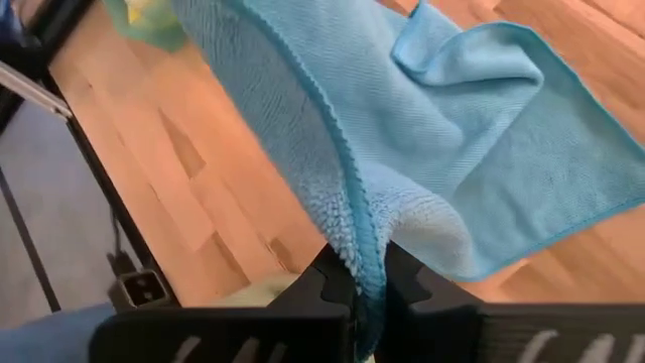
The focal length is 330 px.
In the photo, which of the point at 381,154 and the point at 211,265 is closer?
the point at 381,154

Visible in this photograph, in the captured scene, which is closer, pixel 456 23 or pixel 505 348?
pixel 505 348

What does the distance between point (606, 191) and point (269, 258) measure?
0.984 feet

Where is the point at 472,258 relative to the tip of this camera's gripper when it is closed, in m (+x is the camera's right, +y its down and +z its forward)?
(0.108, 0.044, 0.160)

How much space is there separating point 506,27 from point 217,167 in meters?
0.32

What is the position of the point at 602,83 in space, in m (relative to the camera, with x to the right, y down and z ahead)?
(0.214, -0.078, 0.253)

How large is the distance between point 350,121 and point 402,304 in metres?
0.24

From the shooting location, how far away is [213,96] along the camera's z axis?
1.296 feet

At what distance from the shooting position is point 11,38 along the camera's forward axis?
48.6 centimetres

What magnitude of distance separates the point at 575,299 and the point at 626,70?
0.590ft

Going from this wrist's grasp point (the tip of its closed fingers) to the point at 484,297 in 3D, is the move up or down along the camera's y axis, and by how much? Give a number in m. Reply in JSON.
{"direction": "down", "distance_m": 0.077}

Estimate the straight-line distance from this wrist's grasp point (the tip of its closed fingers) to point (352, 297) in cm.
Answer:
4.7

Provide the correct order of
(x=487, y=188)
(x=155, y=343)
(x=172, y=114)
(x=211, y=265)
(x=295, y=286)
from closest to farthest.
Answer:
(x=155, y=343) → (x=295, y=286) → (x=487, y=188) → (x=211, y=265) → (x=172, y=114)

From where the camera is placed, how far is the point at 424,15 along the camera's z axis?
0.980 ft

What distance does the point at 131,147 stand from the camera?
43.9 cm

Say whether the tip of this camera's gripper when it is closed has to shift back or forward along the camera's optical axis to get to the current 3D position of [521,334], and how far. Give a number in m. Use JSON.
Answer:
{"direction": "back", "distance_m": 0.073}

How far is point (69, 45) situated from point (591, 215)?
70.9cm

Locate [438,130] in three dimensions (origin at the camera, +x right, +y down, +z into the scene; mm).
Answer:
(94, -44, 279)

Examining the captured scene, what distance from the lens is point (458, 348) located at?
41 millimetres

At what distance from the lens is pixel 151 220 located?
0.41 metres

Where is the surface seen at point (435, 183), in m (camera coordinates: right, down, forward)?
(0.092, 0.001, 0.281)

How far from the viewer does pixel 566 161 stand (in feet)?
0.84

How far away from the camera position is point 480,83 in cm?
28.0

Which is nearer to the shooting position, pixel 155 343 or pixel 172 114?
pixel 155 343

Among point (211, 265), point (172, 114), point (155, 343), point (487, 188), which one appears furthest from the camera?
point (172, 114)

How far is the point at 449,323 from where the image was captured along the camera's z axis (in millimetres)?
43

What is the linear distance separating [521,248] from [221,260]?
0.30 m
